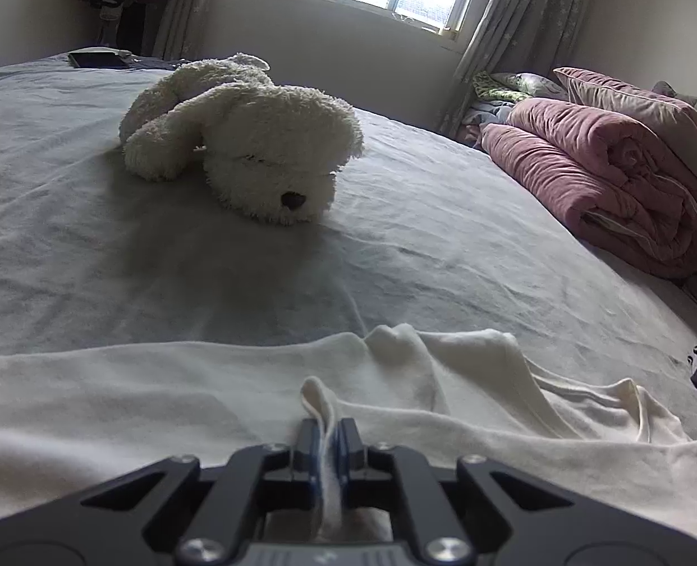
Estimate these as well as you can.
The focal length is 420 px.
**Any idea how far the point at x=509, y=410 is from the point at x=91, y=311? Report lengths in centimetres. Number only.**
23

**Which is farther from the spot the photo was taken from, the grey bed at x=50, y=226 or the fluffy white toy dog at x=247, y=136?**
fluffy white toy dog

**Estimate depth: the point at x=91, y=311. Report lengths in centimetres. Number only.**
18

**how far behind the white shirt at x=118, y=400, depth-wise, is the point at x=523, y=53? Report lengths in centimetres. Number only.**
175

**Is the point at x=225, y=449 nearer than 29 cm to the camera or not? Answer yes or no.**
yes

**How far is the point at x=576, y=377 from where the picture was taken? Report lengths in centimetres. Number only.**
28

**Give the 3D distance separating the grey bed at x=50, y=226 and the fluffy white toy dog at x=247, y=136. Report lengths in centimetres. Number only.**
16

